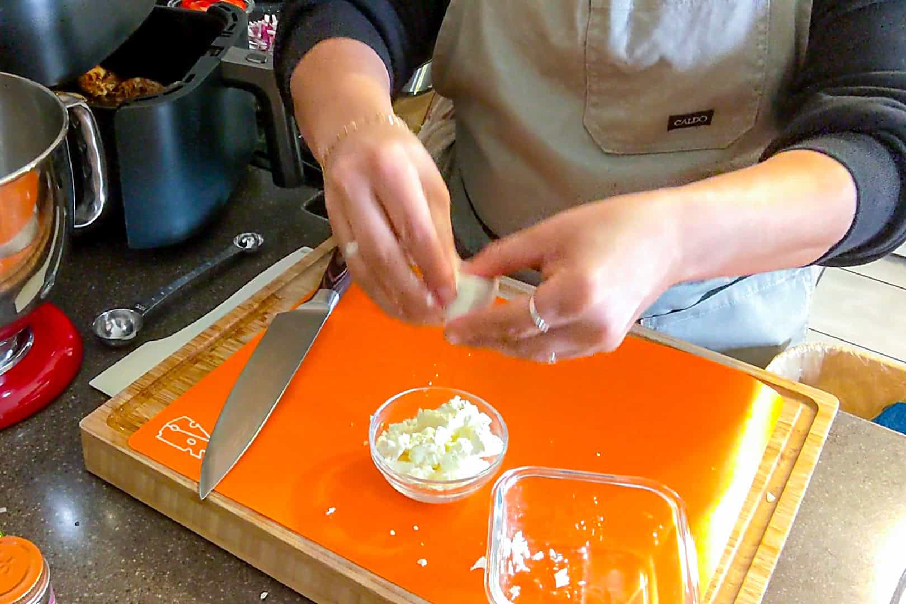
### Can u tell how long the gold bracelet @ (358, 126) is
close to 2.3 inches

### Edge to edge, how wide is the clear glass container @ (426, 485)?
roughly 3.8 inches

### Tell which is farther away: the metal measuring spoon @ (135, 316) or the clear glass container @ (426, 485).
The metal measuring spoon, I'd say.

